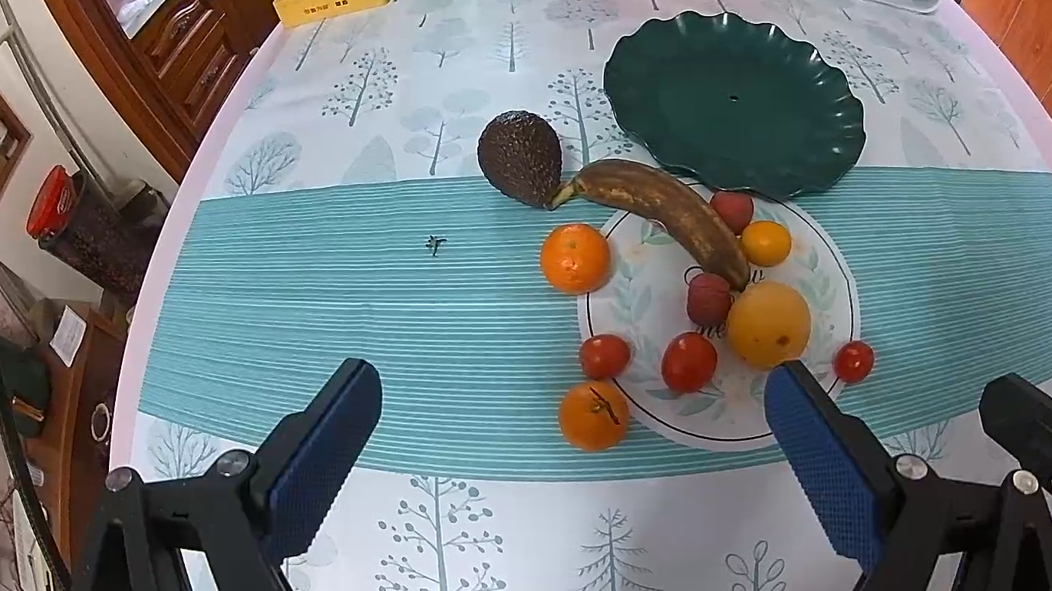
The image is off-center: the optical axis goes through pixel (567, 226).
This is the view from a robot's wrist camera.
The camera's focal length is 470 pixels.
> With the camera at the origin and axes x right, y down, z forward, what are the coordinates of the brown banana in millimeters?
(42, -33, 328)
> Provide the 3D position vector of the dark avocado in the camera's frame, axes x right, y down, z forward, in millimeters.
(-32, -59, 320)
